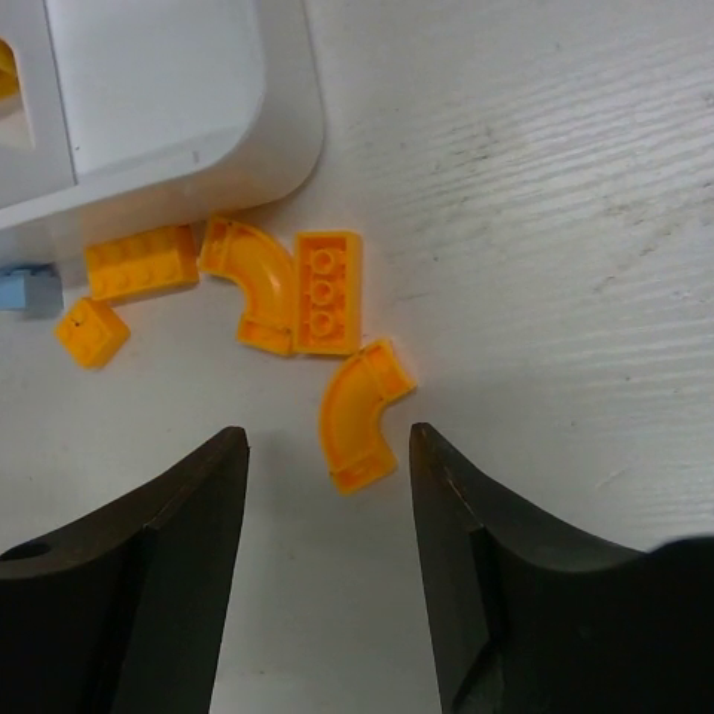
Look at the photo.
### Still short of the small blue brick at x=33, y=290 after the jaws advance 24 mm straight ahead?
yes

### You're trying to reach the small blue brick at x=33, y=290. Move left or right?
left

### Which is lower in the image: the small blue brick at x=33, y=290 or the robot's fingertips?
the robot's fingertips

